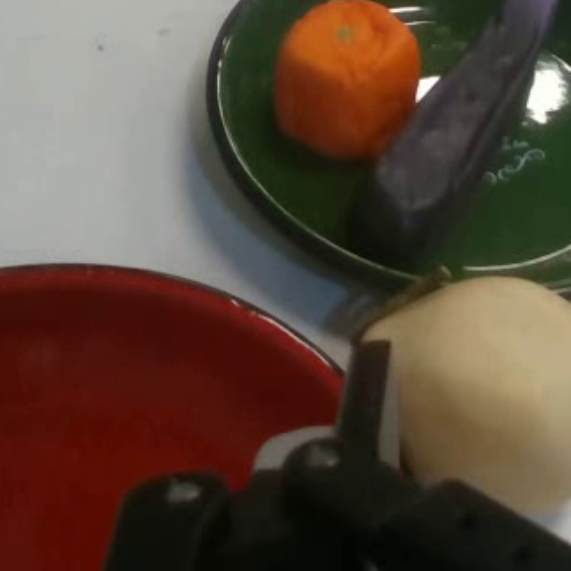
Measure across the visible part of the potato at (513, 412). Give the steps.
True size ≈ 8.1 cm
Endpoints: (470, 279), (547, 516)
Apparent size = √((547 − 470)² + (516 − 279)²) = 249 px
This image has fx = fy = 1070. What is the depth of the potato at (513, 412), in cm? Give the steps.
Depth = focal length × true size ÷ apparent size = 1070 × 8.1 ÷ 249 = 34.8 cm
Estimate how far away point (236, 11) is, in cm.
47.8
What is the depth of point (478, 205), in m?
0.462
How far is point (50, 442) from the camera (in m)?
0.363
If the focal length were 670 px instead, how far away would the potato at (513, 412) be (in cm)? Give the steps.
Depth = focal length × true size ÷ apparent size = 670 × 8.1 ÷ 249 = 21.8 cm
